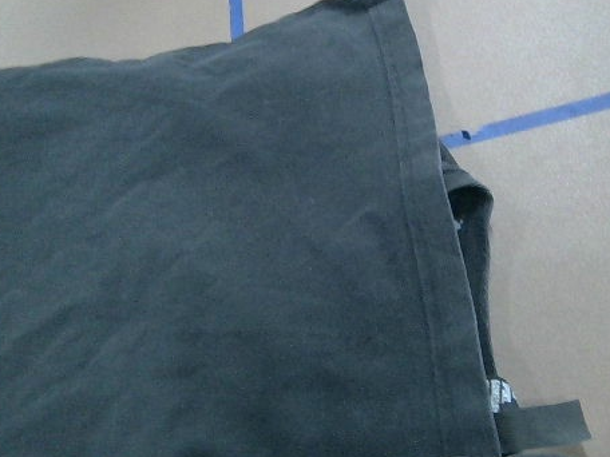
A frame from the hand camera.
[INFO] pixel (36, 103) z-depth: 16.8 inches
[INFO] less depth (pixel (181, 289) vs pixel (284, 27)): pixel (181, 289)
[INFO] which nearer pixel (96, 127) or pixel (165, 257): pixel (165, 257)
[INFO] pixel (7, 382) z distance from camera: 13.3 inches
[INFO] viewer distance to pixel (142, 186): 14.8 inches
